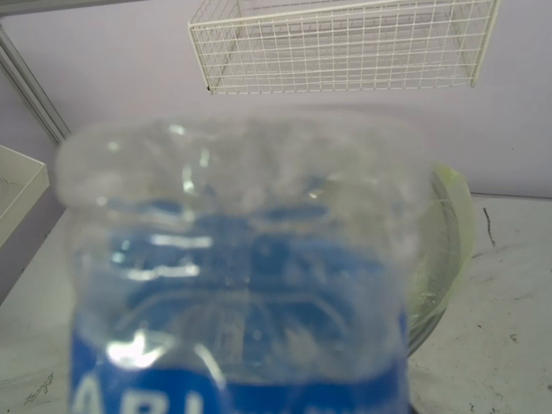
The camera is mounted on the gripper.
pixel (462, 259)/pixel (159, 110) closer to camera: Pixel (462, 259).
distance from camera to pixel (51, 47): 55.1 centimeters.
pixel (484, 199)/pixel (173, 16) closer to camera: Pixel (173, 16).
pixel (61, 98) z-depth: 64.5 centimeters.
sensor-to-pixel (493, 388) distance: 45.9 centimeters.
